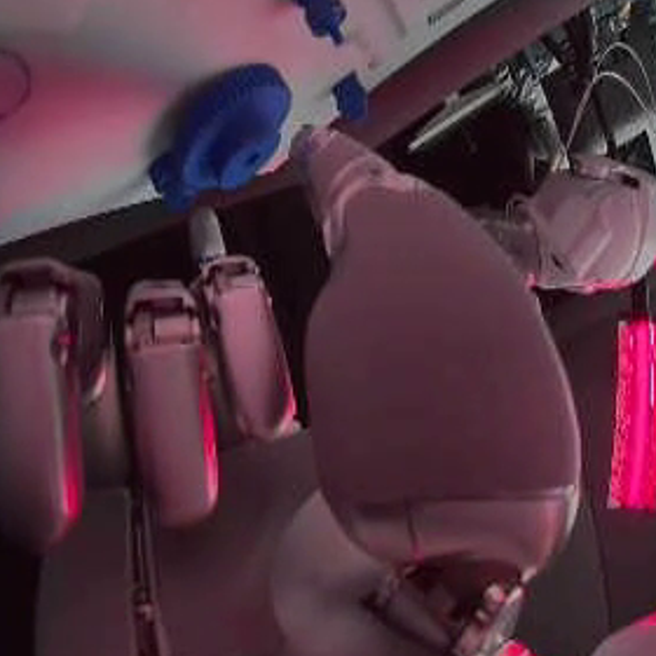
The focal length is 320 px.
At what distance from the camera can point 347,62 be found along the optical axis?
0.535 feet

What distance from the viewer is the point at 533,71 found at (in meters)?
0.991

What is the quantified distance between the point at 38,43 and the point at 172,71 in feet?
0.166

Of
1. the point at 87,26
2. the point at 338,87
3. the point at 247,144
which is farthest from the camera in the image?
the point at 338,87

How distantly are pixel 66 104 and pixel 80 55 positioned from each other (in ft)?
0.058

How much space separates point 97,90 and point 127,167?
5.6 centimetres

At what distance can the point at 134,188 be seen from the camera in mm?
142

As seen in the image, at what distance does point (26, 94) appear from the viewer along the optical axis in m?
0.049

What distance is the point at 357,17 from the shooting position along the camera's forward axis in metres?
0.119

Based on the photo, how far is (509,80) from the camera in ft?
3.845

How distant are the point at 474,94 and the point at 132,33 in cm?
161.9

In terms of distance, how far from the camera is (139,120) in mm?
97

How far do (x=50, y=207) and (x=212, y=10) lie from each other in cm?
9.9

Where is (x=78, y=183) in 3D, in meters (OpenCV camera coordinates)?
(-0.107, -0.045, 0.103)

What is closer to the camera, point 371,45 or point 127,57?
point 127,57

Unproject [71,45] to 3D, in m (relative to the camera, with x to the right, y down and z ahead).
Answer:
(-0.065, -0.054, 0.049)

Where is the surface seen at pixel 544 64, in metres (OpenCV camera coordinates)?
(0.896, -0.782, 0.913)

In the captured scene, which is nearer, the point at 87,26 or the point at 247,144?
the point at 87,26

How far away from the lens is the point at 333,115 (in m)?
0.251

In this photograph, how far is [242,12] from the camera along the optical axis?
0.261 ft

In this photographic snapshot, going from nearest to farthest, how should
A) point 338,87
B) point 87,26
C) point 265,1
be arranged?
point 87,26 < point 265,1 < point 338,87

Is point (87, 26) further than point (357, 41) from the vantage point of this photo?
No

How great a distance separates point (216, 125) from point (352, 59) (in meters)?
0.101
